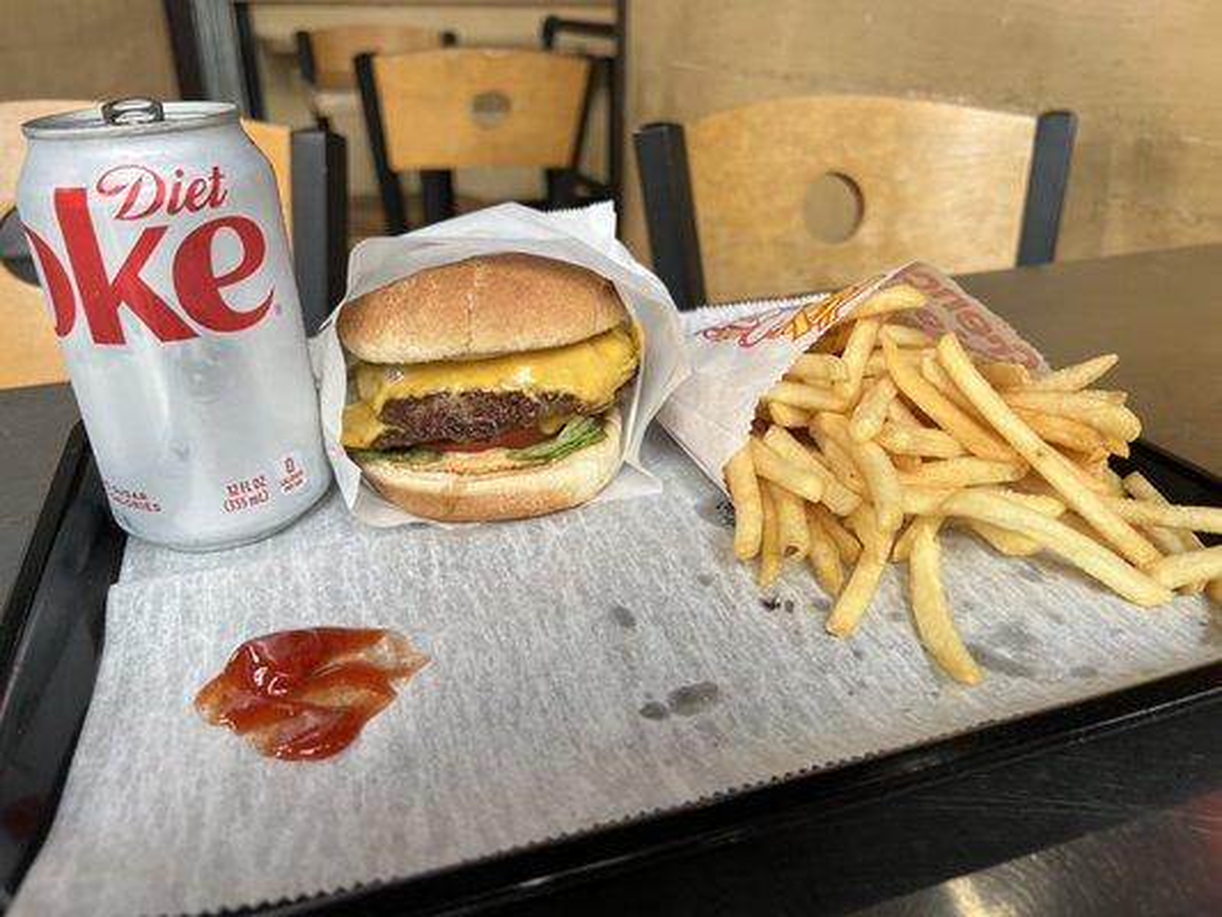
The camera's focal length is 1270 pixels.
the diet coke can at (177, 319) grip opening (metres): 0.06
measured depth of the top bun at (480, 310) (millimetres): 375
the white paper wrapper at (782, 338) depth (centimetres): 39
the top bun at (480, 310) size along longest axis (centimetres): 8
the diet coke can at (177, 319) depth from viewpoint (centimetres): 33
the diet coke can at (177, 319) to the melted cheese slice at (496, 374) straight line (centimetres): 9
